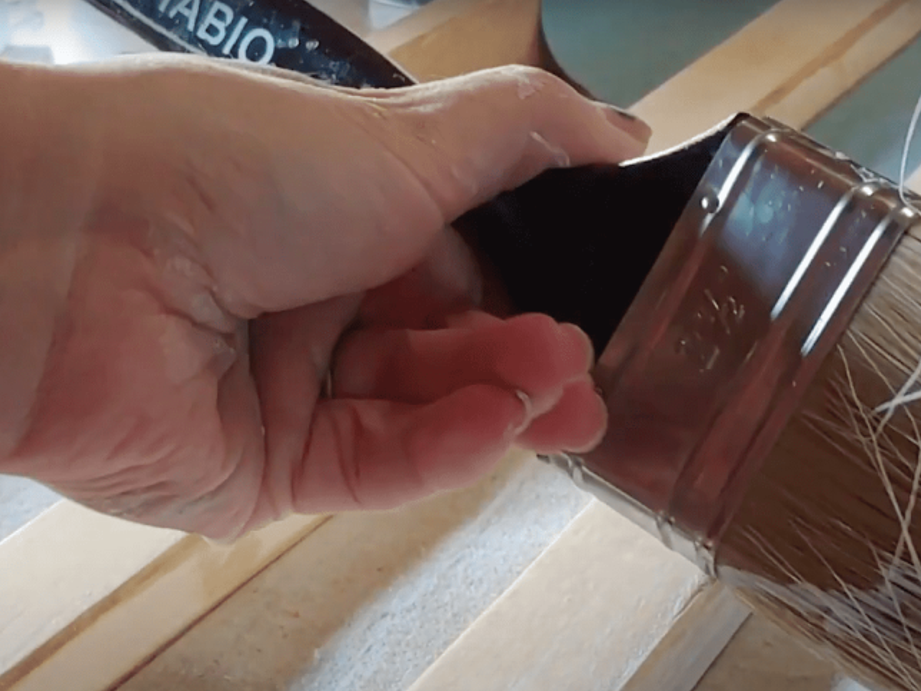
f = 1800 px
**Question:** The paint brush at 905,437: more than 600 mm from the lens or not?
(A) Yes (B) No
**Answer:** B

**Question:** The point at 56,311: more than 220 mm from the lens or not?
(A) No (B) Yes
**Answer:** B

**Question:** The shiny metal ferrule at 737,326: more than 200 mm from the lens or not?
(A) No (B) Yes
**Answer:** B

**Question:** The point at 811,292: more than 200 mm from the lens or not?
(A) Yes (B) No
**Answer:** A

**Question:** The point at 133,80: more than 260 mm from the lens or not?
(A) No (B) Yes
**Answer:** B

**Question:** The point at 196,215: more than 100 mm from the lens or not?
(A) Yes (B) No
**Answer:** A

